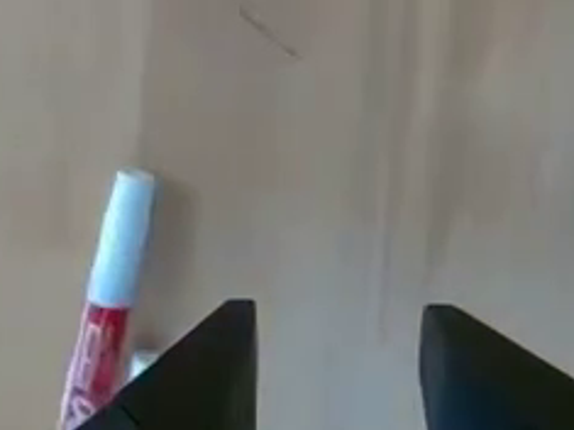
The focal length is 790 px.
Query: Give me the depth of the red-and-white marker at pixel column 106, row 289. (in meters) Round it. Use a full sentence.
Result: The z-distance from the camera to the red-and-white marker at pixel column 106, row 289 is 0.17 m.
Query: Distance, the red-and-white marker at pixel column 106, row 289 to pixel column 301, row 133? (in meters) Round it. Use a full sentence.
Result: The direct distance between the red-and-white marker at pixel column 106, row 289 and pixel column 301, row 133 works out to 0.05 m.
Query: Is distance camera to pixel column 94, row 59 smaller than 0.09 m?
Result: no
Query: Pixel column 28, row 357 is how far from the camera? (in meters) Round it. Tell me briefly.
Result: Pixel column 28, row 357 is at a depth of 0.19 m.
